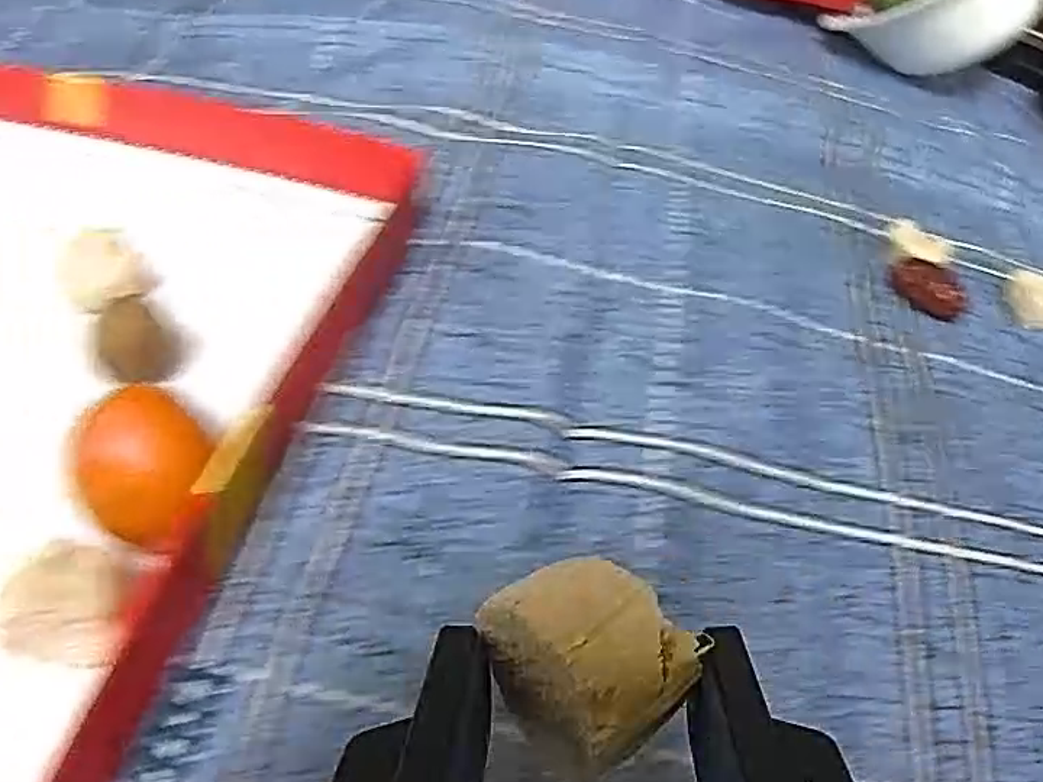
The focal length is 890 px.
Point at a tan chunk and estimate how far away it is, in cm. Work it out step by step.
Location: (588, 678)
Opposite edges: (517, 581), (656, 730)
Size in the image = sqrt((656 - 517)^2 + (730 - 581)^2) = 204 px
Actual size ≈ 2.6 cm
Depth = focal length * actual size / size in the image = 890 * 2.6 / 204 = 11.3 cm
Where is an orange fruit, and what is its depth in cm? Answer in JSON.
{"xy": [139, 464], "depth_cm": 15.9}
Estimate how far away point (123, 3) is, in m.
0.364
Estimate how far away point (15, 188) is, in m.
0.250
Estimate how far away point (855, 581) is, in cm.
20.9
